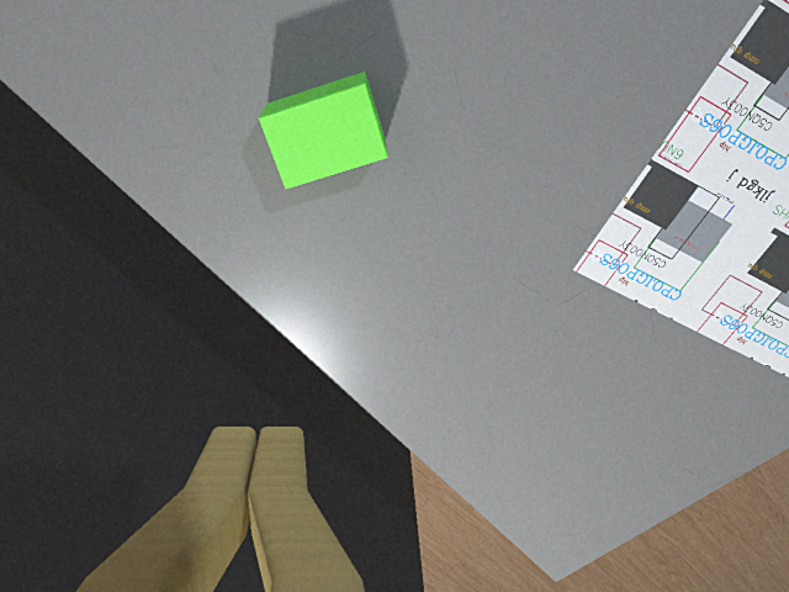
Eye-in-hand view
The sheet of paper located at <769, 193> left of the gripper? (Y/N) N
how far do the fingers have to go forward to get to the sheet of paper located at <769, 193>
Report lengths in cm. 30.6
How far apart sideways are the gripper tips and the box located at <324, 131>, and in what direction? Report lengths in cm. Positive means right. 0.2
